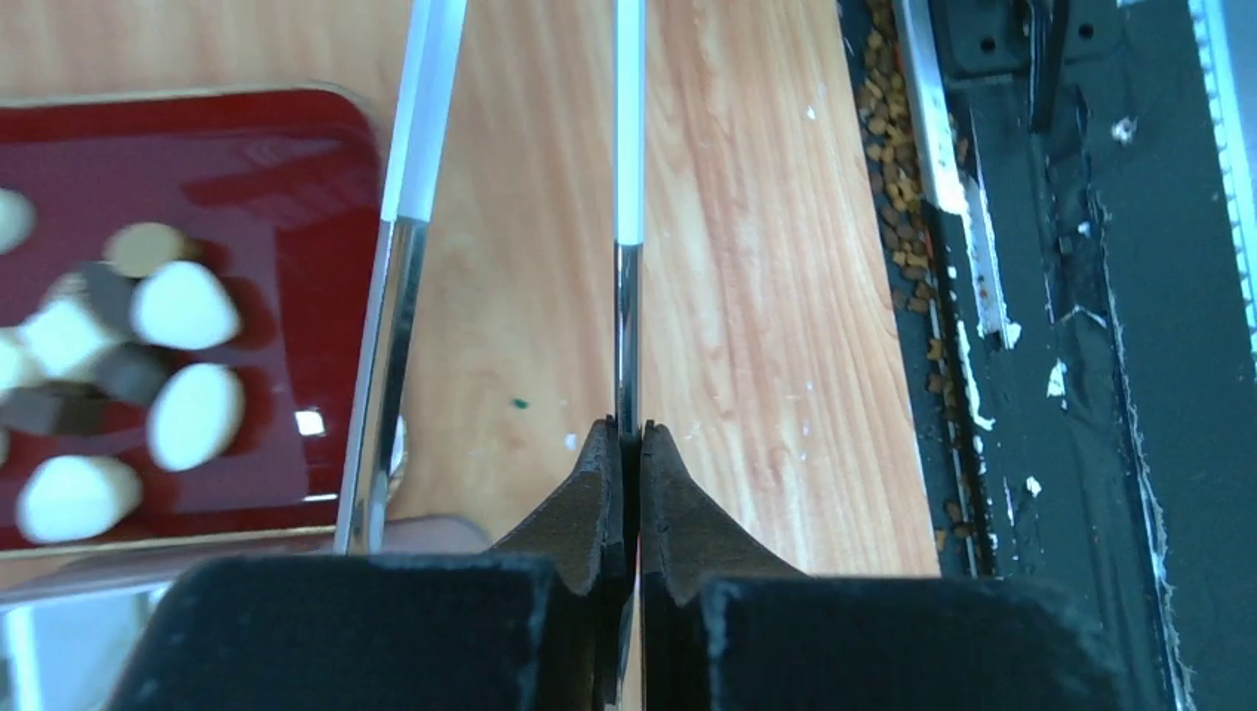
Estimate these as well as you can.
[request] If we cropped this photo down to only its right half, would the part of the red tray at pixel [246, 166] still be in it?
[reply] no
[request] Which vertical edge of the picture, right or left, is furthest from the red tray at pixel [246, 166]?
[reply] right
